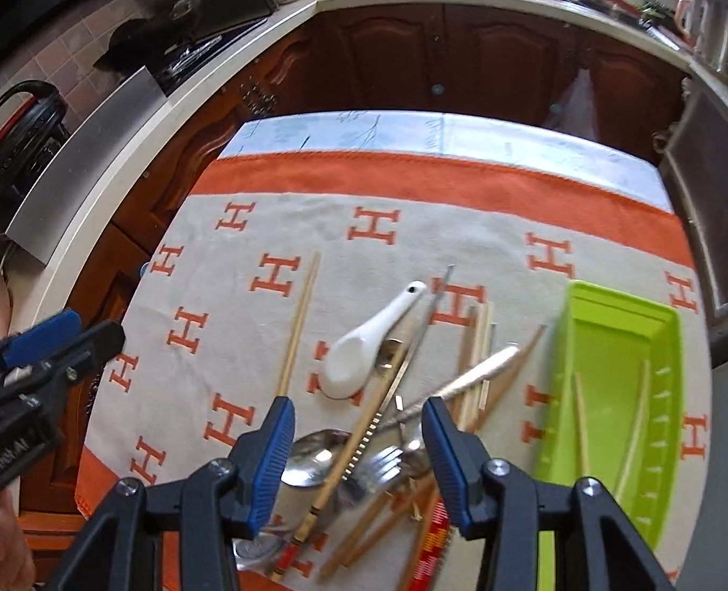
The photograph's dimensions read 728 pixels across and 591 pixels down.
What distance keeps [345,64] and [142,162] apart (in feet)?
2.436

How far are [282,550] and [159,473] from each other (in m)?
0.152

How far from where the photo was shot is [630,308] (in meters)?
0.200

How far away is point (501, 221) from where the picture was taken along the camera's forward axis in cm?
29.7

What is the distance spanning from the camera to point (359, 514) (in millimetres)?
203

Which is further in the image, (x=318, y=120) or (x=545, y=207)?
(x=318, y=120)

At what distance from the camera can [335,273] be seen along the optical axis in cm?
30.2

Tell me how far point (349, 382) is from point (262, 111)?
25.78 inches

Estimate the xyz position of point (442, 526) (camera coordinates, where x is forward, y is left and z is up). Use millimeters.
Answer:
(185, -57, -162)

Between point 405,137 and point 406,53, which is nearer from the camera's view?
point 405,137

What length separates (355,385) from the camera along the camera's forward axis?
0.793ft

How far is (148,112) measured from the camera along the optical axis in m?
0.402

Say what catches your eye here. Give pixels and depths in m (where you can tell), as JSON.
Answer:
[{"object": "white ceramic spoon", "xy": [356, 353], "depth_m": 0.245}, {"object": "green tray", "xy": [670, 325]}, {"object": "metal spoon", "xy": [313, 456], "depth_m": 0.218}, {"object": "fork", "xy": [389, 463], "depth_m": 0.213}]

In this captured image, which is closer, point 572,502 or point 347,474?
point 572,502

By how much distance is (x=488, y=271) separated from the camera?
27.6 cm

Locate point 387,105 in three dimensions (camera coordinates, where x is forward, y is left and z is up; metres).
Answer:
(0.941, -0.080, 0.625)

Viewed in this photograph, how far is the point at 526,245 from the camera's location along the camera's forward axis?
28.0 centimetres

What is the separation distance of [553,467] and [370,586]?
16.0cm
